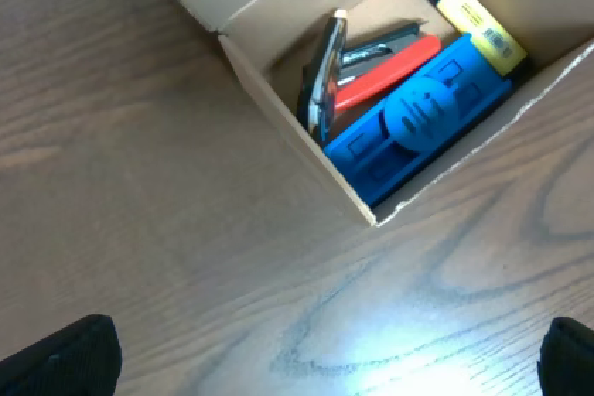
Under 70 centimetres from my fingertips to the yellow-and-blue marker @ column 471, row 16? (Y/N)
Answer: Y.
